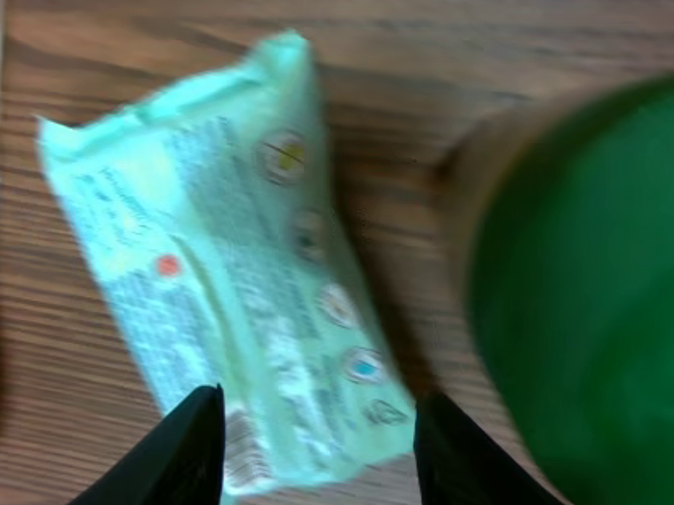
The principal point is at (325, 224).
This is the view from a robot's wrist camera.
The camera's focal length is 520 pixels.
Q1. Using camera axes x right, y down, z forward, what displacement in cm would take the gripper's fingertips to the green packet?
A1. (-3.2, -4.4, 3.3)

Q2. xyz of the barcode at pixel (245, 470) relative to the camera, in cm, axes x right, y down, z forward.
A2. (-2.3, 6.9, 14.7)

